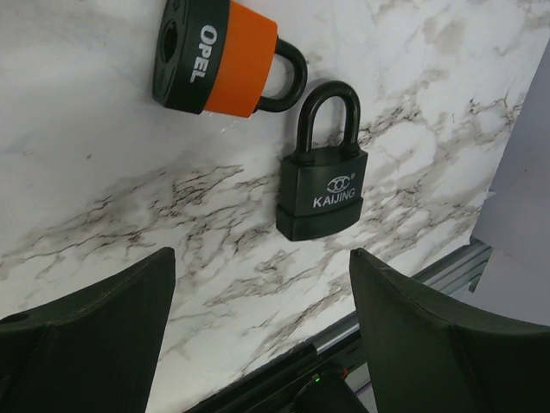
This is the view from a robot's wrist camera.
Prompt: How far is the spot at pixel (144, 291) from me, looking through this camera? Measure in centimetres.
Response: Close to 11.3 cm.

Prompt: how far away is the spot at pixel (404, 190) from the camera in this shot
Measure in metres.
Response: Looks like 0.286 m.

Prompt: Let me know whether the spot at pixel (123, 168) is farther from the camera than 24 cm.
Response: no

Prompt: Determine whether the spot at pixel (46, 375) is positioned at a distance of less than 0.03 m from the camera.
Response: no

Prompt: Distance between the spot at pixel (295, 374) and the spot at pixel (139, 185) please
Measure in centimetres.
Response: 27.0 cm

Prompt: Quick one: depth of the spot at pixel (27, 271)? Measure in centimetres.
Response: That's 15.4 cm.

